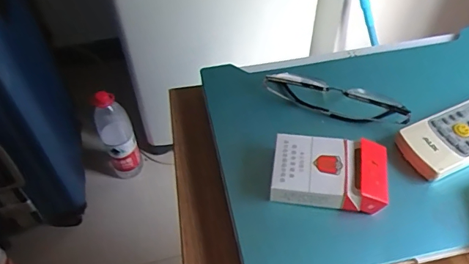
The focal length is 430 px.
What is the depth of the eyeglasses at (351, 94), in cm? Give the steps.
Opposite edges: (265, 85), (410, 117)
Real size ≈ 15.0 cm
Apparent size = √((410 − 265)² + (117 − 85)²) = 148 px
Depth = focal length × real size / apparent size = 430 × 15.0 / 148 = 43.6 cm
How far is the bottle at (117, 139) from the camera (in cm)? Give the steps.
Opposite edges: (101, 90), (132, 177)
Real size ≈ 25.9 cm
Apparent size = √((132 − 101)² + (177 − 90)²) = 92 px
Depth = focal length × real size / apparent size = 430 × 25.9 / 92 = 121.1 cm
